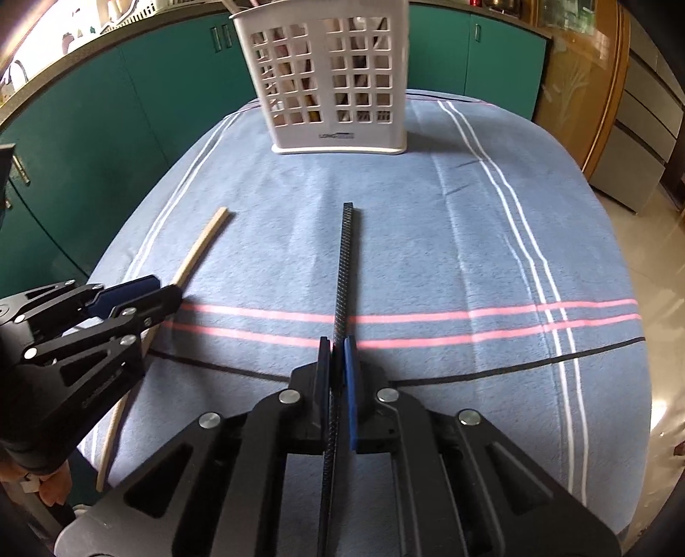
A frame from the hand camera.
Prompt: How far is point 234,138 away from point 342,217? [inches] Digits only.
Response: 8.4

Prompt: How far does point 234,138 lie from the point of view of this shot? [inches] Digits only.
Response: 11.1

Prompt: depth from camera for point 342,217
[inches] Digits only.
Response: 7.3

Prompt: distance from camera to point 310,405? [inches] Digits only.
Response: 3.1

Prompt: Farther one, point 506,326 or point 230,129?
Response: point 230,129

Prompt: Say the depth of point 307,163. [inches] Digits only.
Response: 9.0

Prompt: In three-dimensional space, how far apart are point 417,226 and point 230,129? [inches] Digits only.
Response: 11.5

